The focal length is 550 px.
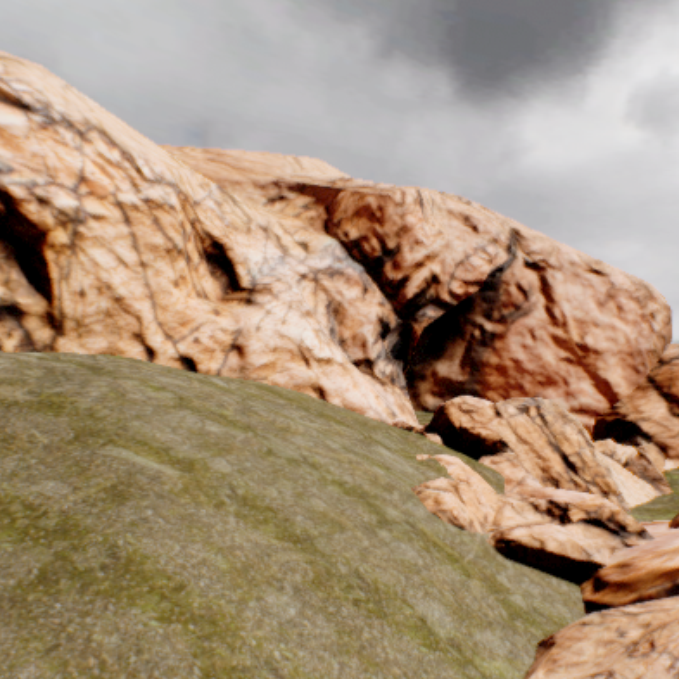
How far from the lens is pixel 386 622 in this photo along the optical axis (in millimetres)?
9462

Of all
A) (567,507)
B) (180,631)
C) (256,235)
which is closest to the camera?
(180,631)

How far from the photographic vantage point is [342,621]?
9.15 m

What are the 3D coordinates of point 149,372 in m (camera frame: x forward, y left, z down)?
(19.58, 6.15, 1.18)

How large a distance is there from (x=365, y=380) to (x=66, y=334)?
13656 millimetres

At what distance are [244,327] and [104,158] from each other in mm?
8433

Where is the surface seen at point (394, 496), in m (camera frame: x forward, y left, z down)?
(14.59, -1.54, 4.27)

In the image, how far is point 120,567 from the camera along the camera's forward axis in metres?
9.06

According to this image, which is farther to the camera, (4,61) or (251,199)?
(251,199)

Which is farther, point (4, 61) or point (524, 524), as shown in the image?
point (4, 61)

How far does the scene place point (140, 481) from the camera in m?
11.6

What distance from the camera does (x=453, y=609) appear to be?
10.5m

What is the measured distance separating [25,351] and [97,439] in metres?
8.52

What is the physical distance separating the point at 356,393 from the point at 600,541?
1509cm

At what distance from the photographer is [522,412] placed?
24.4 m

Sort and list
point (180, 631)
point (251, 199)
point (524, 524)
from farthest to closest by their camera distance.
point (251, 199) → point (524, 524) → point (180, 631)

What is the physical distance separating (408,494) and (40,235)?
15.1m

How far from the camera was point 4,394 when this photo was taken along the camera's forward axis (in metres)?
15.2

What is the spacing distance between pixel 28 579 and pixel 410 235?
93.9 feet

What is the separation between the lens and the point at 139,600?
842 centimetres

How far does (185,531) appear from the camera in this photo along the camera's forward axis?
10.4 metres

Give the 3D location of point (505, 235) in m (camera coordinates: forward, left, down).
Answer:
(38.16, -11.79, -7.23)

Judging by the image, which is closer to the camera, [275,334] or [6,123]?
[6,123]
